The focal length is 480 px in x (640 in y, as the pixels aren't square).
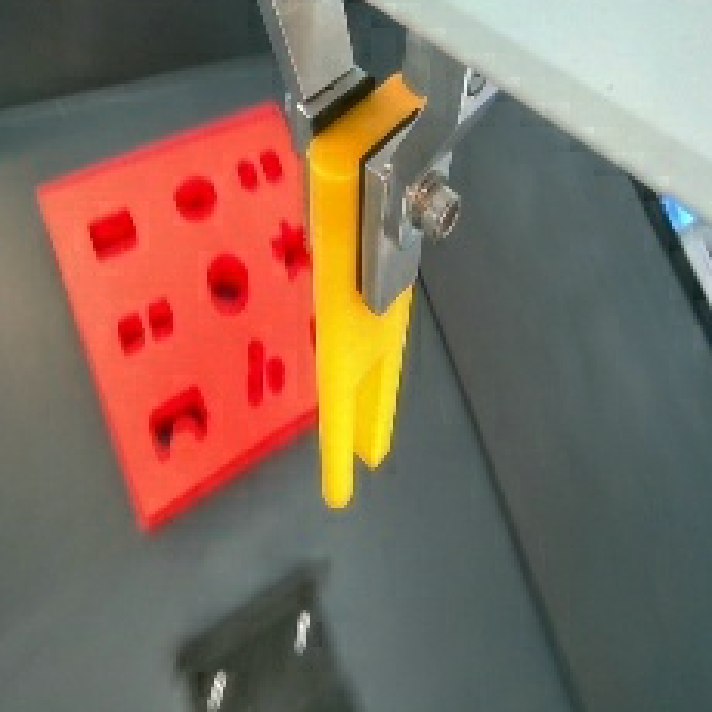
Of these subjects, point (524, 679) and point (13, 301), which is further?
point (524, 679)

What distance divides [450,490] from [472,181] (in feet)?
0.799

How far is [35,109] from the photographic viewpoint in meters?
0.452

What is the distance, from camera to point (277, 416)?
1.332 feet

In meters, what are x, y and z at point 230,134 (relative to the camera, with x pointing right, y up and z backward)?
(-0.121, 0.160, -0.459)

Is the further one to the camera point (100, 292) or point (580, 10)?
point (100, 292)

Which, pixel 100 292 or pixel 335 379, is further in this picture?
pixel 100 292

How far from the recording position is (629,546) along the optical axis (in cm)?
45.4

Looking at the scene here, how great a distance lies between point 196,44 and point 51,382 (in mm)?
299

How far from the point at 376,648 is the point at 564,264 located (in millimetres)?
324

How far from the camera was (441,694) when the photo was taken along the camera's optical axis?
0.443m

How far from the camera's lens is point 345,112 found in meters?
0.132

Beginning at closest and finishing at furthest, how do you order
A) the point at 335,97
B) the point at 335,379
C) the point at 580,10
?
the point at 580,10
the point at 335,97
the point at 335,379

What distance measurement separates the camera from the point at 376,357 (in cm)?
18.2

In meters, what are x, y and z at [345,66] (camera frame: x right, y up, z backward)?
(-0.003, 0.059, -0.130)

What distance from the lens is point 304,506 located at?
44.5 centimetres

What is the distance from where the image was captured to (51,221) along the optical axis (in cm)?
38.5

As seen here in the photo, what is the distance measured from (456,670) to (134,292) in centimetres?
38.5

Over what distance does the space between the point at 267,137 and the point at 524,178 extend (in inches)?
10.17

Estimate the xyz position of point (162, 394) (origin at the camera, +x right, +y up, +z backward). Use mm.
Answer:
(-155, -23, -380)

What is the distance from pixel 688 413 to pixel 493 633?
23.2 cm

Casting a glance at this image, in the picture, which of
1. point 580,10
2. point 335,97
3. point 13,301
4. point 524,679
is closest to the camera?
point 580,10

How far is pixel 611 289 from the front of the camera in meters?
0.457
